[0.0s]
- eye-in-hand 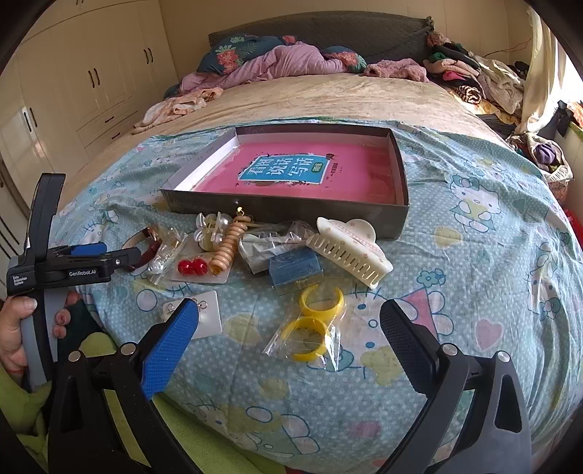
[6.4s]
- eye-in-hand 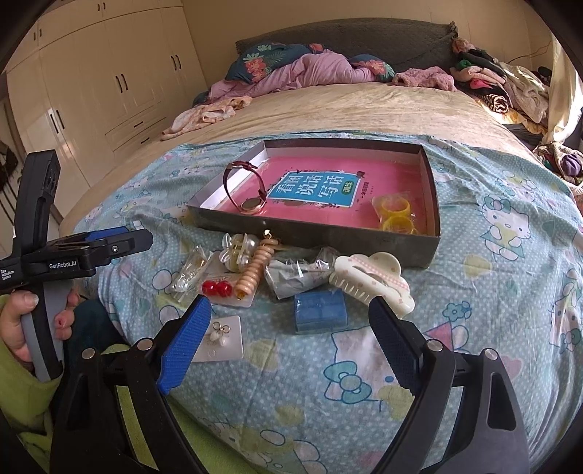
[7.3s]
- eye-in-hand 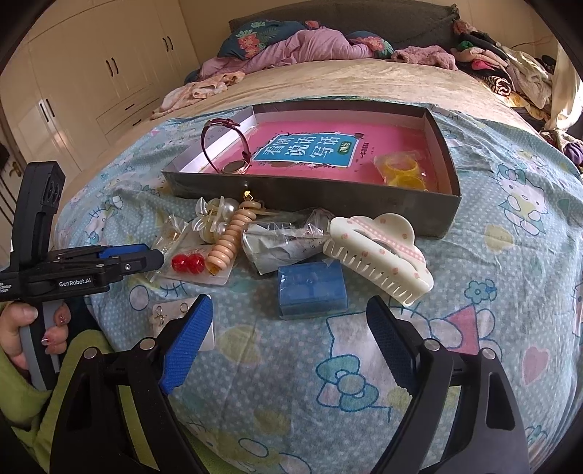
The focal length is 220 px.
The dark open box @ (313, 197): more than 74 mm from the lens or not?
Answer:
Yes.
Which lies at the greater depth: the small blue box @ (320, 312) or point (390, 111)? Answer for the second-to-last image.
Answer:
I think point (390, 111).
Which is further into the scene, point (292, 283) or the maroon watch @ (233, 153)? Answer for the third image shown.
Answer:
The maroon watch @ (233, 153), it's more distant.
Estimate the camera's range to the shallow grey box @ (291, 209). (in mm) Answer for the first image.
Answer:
Close to 220 mm.
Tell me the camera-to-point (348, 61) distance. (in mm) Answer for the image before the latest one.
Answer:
Approximately 1136 mm.
